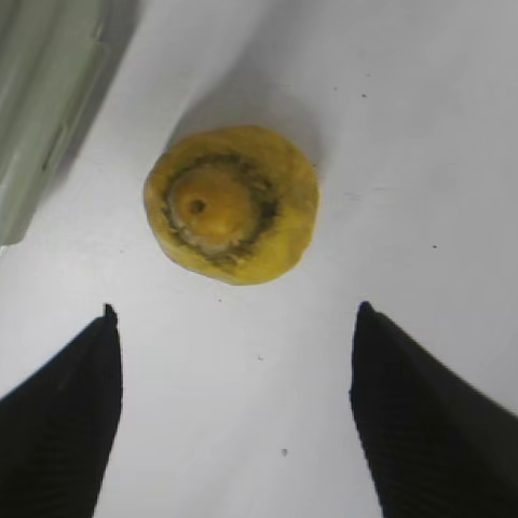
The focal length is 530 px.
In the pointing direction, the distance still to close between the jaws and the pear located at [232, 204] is 8 cm.
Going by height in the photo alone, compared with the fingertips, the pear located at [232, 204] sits higher.
